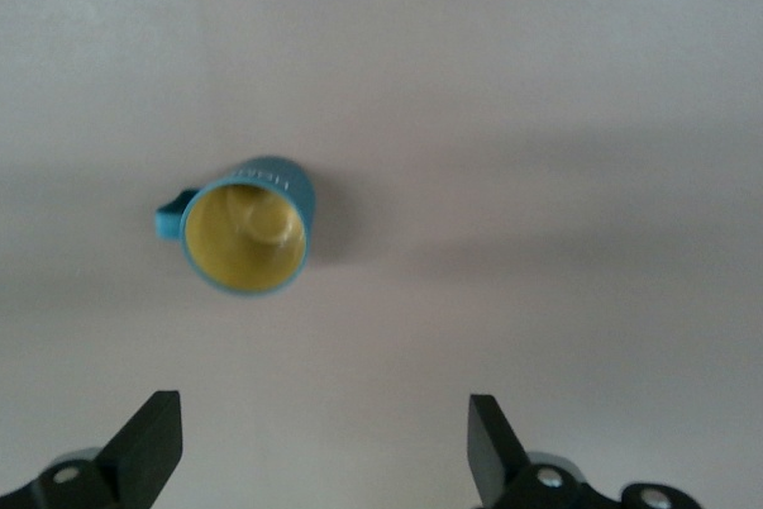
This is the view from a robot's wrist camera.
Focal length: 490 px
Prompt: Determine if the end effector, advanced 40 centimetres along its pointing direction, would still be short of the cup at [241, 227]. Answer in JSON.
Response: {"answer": false}

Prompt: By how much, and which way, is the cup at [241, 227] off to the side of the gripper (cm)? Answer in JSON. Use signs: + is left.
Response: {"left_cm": 8.7}

